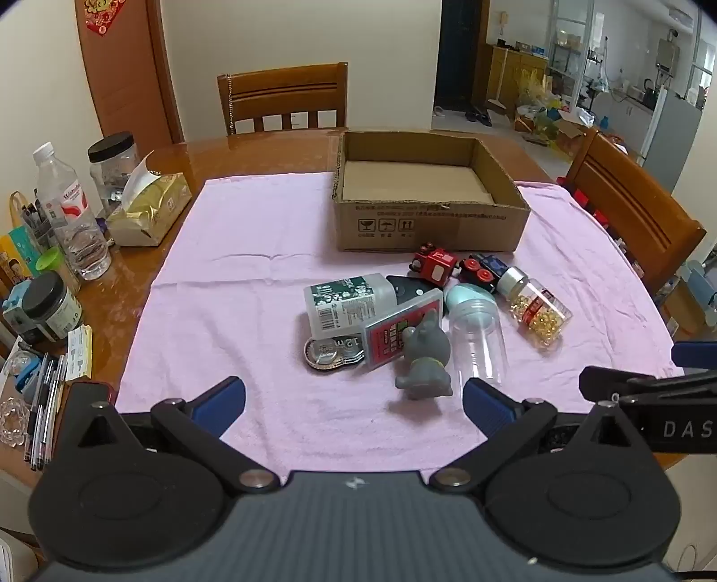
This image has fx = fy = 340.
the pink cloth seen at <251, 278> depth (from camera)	40 centimeters
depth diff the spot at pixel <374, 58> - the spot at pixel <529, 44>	-92 centimeters
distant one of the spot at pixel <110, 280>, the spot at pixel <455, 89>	the spot at pixel <455, 89>
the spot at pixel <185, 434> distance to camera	7 centimeters
